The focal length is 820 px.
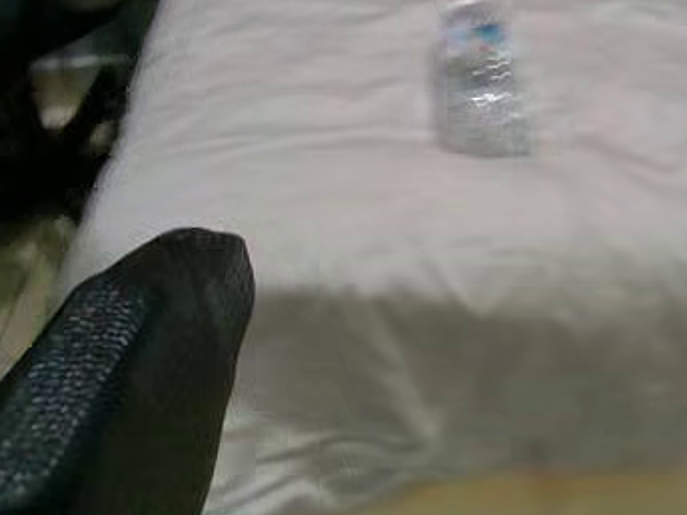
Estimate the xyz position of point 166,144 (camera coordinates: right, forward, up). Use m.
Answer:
(-0.125, 0.599, 0.082)

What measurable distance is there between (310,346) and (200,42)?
341 mm

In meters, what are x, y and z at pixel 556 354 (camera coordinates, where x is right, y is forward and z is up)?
(0.131, 0.497, -0.060)

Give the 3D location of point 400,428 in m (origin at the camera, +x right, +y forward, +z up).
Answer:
(0.037, 0.523, -0.107)

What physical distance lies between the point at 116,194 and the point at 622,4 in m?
0.47

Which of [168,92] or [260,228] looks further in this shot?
[168,92]

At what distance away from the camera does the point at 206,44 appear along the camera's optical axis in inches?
28.15

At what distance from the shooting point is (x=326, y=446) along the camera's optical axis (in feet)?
1.73

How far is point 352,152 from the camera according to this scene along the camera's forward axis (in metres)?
0.56

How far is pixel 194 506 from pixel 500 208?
0.44 m

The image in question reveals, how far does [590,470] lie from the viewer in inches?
22.29

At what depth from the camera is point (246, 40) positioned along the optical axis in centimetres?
70.4

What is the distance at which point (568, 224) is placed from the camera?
0.50m

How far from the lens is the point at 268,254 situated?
0.50 meters

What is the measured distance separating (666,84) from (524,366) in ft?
0.87

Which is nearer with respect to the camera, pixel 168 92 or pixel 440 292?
pixel 440 292

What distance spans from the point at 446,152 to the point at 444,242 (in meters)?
0.09

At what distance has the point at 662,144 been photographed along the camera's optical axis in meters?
0.55

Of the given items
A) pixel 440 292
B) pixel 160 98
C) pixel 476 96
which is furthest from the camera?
pixel 160 98

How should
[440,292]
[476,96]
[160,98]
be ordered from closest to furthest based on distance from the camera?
[440,292] < [476,96] < [160,98]

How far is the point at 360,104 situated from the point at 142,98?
0.620ft

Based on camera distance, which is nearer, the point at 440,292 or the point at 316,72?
the point at 440,292

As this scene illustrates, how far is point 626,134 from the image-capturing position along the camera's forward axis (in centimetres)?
56.0
